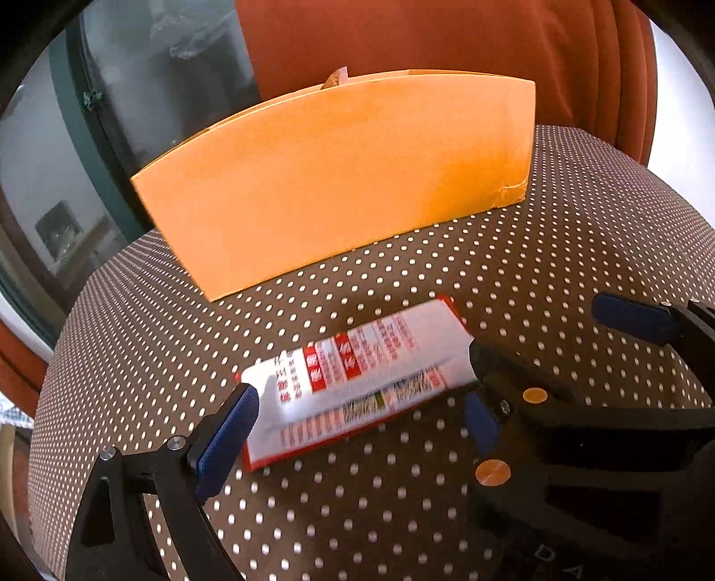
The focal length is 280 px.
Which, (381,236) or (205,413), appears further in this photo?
(381,236)

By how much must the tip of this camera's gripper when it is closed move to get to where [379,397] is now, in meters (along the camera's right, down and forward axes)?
(0.009, 0.010, 0.005)

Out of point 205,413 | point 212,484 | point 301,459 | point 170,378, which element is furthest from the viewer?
point 170,378

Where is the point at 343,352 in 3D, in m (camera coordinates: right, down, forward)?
(-0.010, 0.025, 0.157)

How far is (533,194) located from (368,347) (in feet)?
0.780

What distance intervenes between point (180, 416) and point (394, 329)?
0.156 metres

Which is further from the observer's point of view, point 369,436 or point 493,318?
point 493,318

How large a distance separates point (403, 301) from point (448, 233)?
0.262 feet

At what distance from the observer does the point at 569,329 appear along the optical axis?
13.4cm

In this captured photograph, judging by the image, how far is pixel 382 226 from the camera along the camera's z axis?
208mm

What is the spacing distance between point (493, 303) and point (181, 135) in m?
0.664

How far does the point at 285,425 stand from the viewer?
13.3 cm

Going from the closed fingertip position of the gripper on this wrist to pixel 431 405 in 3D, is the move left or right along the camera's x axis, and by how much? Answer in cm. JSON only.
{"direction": "right", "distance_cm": 3.5}

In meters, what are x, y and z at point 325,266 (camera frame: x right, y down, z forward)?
(-0.027, -0.033, 0.210)

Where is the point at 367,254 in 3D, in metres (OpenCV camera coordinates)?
(0.005, -0.042, 0.210)

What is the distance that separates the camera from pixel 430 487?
0.335 ft

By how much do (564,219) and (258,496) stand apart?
0.317 meters

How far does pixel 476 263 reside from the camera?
0.183m

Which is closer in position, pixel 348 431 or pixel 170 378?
pixel 348 431

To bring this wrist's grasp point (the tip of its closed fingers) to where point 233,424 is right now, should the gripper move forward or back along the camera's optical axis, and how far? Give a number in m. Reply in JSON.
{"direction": "back", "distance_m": 0.044}

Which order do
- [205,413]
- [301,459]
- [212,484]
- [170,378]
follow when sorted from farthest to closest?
[170,378] → [205,413] → [301,459] → [212,484]

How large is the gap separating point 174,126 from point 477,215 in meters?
0.626

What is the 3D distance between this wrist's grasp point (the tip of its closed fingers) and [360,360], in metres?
0.021

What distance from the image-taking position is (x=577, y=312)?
0.139 meters

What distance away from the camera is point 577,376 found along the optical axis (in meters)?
0.115

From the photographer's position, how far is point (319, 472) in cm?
11.6

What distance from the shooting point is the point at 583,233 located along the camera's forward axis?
181 millimetres
